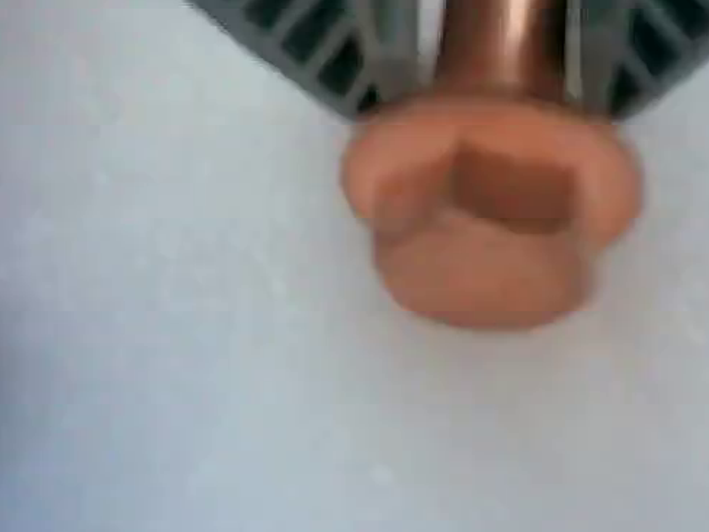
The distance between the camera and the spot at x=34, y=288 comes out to 11.7 cm.
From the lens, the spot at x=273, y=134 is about 10.2 cm away.
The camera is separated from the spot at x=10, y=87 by 9.8 cm.
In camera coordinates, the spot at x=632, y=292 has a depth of 11.8 cm.
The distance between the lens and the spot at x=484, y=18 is 7.7 cm.
